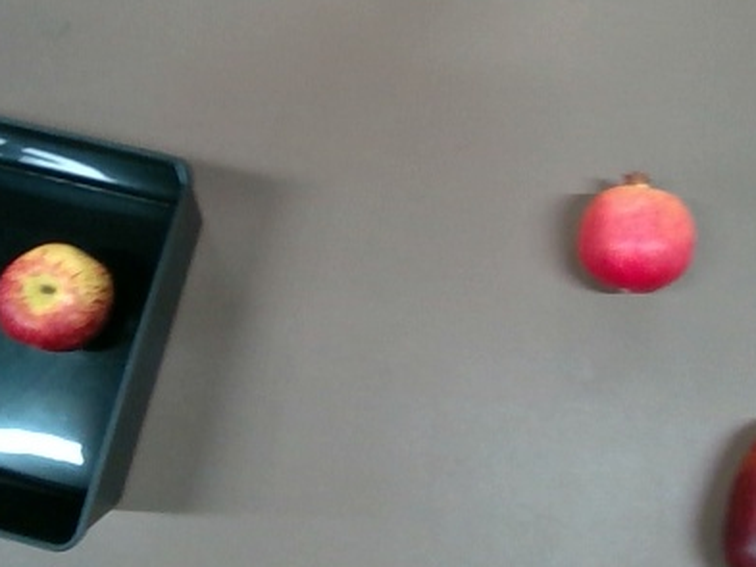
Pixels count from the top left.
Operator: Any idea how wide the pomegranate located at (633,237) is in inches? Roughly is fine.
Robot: 3 inches
